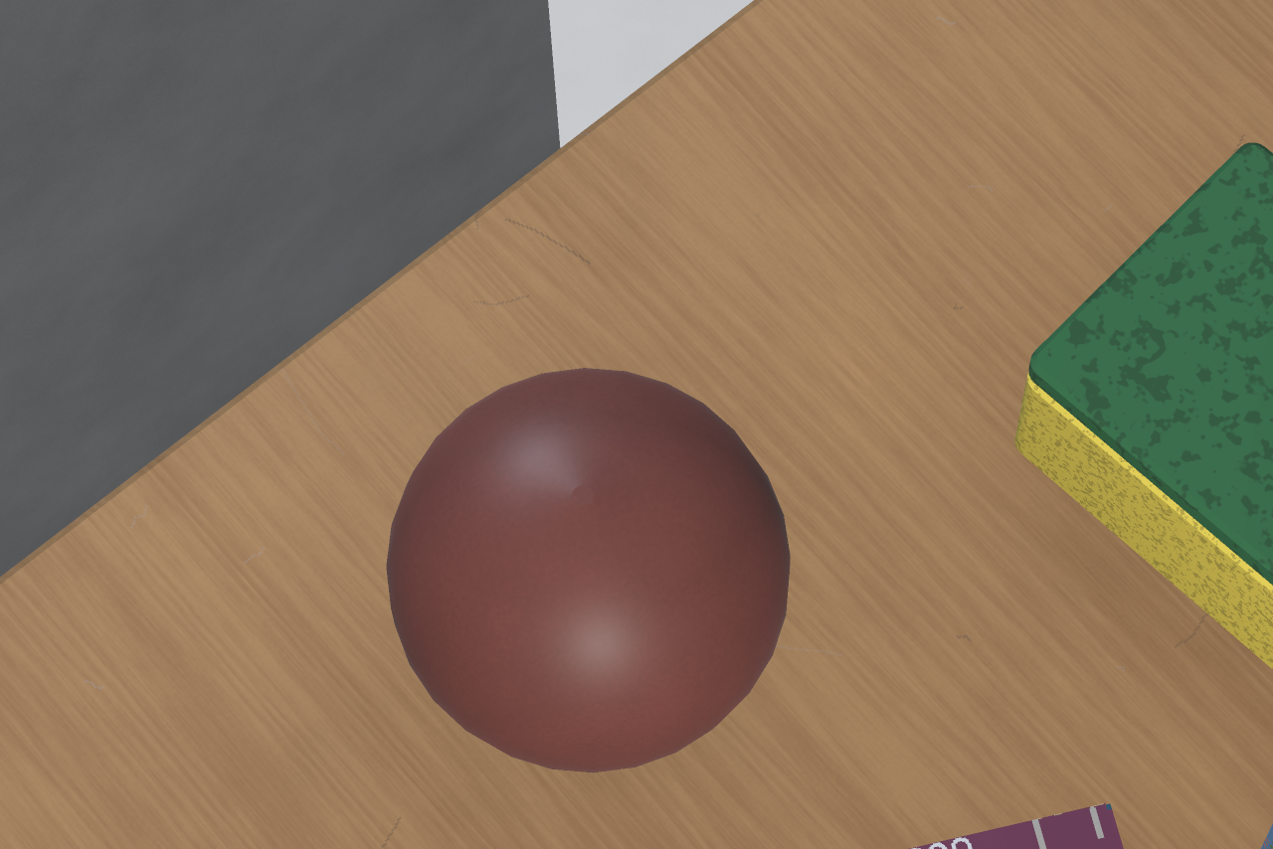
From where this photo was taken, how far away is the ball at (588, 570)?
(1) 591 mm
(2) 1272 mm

(1) 591 mm

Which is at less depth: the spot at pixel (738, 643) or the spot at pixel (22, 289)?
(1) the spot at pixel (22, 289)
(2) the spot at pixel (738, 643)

(2) the spot at pixel (738, 643)

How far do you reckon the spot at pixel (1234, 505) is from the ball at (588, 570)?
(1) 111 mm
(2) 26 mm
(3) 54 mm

(1) 111 mm

